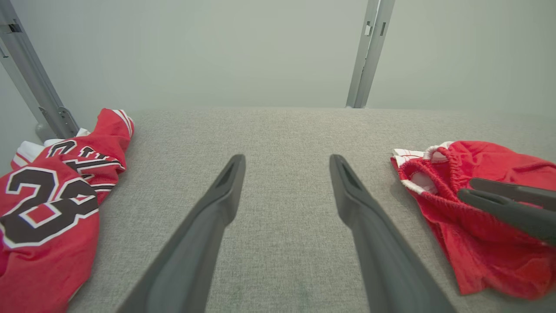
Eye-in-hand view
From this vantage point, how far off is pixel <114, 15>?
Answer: 55.1 cm
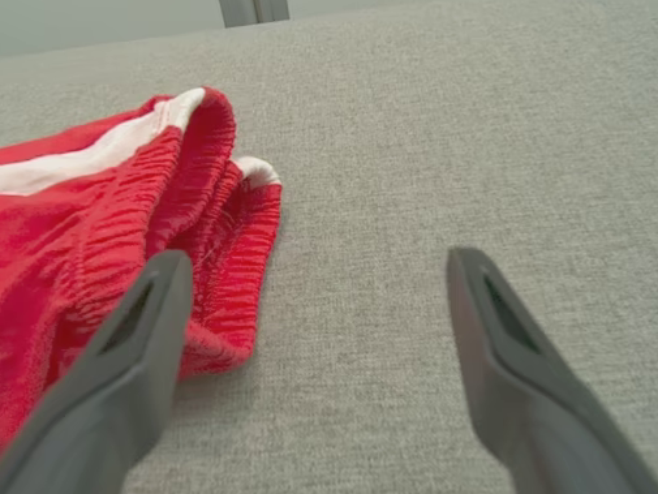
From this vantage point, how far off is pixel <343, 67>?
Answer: 33.2 cm
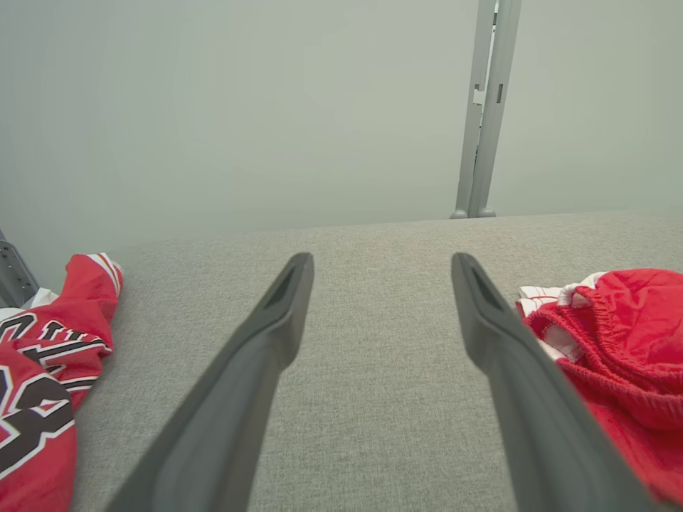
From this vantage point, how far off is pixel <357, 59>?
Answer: 59.7 cm
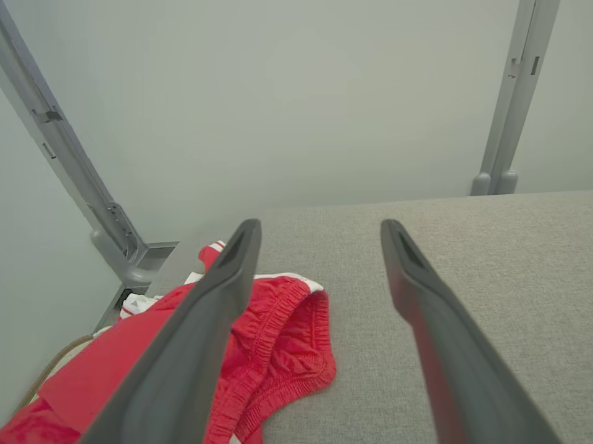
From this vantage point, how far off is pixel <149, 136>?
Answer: 71.6 cm
